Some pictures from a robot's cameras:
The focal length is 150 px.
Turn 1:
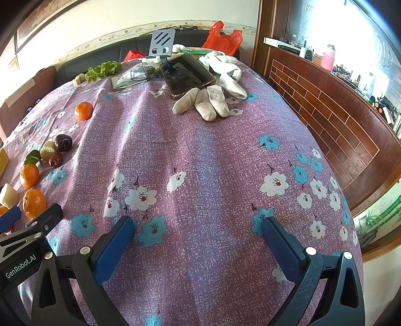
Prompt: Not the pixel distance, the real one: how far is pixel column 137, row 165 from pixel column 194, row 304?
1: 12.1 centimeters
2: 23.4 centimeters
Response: 1

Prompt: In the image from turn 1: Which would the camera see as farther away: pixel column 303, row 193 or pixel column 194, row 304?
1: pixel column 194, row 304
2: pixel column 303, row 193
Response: 2

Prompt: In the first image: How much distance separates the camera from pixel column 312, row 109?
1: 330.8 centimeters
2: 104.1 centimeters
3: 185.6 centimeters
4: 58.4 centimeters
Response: 4

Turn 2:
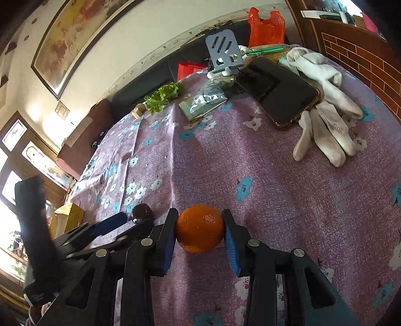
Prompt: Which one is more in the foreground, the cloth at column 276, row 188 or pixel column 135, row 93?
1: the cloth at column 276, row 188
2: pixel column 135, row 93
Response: 1

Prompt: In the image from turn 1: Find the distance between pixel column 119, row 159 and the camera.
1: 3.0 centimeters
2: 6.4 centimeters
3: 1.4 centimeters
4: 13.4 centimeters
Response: 4

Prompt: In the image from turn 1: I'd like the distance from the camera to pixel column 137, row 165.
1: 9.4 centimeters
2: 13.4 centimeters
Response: 2

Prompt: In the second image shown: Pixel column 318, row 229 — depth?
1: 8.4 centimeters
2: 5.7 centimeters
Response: 1

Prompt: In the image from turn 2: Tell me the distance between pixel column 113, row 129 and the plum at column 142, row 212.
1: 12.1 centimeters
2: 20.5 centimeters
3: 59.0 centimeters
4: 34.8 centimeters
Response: 3

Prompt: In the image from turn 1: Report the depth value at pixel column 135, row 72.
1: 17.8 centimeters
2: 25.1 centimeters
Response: 2

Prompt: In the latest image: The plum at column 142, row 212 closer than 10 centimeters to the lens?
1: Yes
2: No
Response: 2

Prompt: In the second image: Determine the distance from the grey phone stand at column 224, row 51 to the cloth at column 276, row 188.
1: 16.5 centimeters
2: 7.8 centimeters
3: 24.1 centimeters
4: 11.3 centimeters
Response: 3

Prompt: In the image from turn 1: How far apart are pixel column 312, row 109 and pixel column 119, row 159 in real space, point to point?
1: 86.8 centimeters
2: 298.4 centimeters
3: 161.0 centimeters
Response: 1

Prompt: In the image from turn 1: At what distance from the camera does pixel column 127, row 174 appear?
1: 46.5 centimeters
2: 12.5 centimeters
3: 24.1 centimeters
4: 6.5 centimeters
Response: 2

